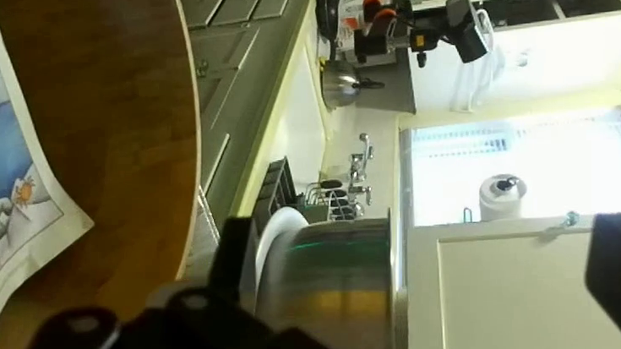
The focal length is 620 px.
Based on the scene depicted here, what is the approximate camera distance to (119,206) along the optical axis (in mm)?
363

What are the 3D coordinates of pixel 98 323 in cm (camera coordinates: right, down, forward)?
(-3.7, 2.6, 10.8)

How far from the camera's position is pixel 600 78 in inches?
172.42

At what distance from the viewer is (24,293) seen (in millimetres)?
338

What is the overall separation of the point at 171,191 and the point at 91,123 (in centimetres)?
7.1

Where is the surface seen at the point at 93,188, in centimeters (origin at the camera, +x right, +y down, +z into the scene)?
(-13.0, 0.8, 37.2)

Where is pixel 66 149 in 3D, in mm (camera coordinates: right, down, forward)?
(-149, -16, 379)

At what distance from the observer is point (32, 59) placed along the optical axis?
0.378 m

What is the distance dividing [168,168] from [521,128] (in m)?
4.326

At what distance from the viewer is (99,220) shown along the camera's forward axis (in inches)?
14.27

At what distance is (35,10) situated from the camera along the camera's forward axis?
0.372 m

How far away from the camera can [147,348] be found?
0.113 m

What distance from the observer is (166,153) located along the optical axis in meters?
0.367

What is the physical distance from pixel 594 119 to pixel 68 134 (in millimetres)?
4428

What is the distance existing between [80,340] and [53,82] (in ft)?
1.025

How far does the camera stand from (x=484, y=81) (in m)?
4.554

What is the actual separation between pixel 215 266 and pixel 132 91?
270 mm

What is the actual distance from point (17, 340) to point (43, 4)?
0.197 metres
